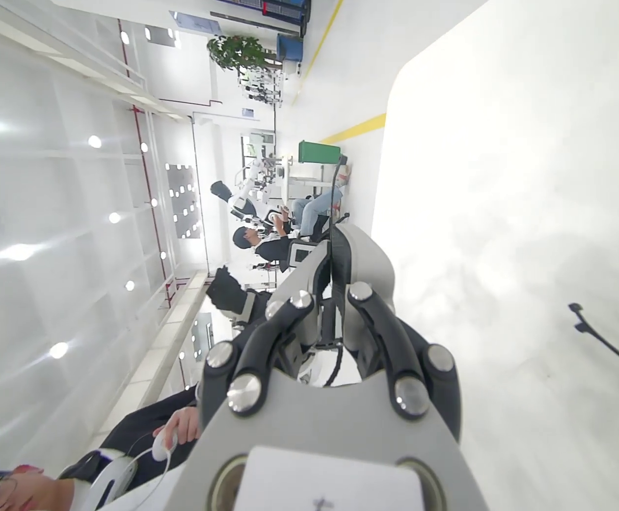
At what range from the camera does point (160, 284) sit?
244.22 inches

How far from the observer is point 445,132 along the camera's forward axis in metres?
0.25

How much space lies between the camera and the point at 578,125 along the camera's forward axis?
13.4 cm

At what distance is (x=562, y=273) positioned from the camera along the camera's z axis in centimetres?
15.2

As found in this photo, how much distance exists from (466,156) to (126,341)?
653.7cm

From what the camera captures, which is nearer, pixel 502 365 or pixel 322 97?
pixel 502 365

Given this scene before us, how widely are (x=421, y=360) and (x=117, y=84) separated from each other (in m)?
6.51

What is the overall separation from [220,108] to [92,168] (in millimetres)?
3155

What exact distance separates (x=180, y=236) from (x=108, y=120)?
297.4 cm

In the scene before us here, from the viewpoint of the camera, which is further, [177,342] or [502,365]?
[177,342]

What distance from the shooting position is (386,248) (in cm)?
40.6

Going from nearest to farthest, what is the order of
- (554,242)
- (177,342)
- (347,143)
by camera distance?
(554,242), (347,143), (177,342)

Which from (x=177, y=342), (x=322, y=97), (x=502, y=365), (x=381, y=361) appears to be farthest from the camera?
(x=177, y=342)

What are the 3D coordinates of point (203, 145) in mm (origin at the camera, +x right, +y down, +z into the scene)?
(-2868, -3076, 6091)

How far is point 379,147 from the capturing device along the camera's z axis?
1.62 meters

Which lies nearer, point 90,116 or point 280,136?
point 90,116

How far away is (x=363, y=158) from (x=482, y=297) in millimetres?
1939

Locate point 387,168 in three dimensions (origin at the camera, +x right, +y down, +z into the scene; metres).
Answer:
(0.149, -0.166, 0.390)

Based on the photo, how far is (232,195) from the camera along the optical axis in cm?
277.0

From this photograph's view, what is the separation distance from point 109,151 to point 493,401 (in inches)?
259.62

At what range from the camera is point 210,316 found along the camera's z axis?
255.15 inches

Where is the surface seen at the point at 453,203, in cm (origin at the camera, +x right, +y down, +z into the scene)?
(17.8, -6.4, 24.8)

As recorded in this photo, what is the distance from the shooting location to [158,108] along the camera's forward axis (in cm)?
545.2
